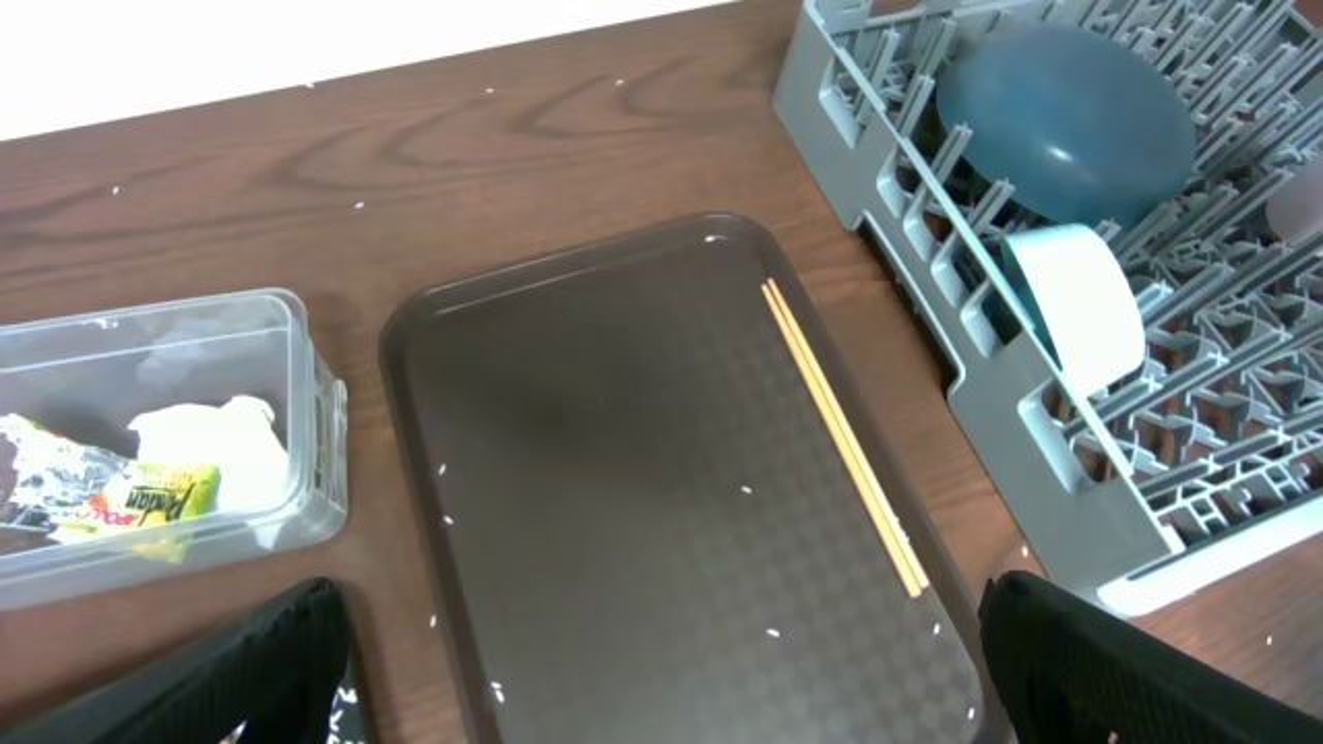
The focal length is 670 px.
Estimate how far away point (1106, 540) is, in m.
0.378
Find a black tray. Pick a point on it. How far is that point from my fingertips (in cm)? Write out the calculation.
Where the fingertips would meet: at (659, 609), depth ≈ 9.5 cm
Black tray: at (677, 606), depth ≈ 40.5 cm
Forward = object depth − fingertip depth = 40.5 − 9.5 = 31.0 cm
Right of the fingertips ≈ 0.7 cm
Down from the fingertips ≈ 10.8 cm
Straight-line distance = √(forward² + right² + down²) = √(31.0² + 0.7² + 10.8²) = 32.8 cm
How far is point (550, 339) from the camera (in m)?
0.479
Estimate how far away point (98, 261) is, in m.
0.485
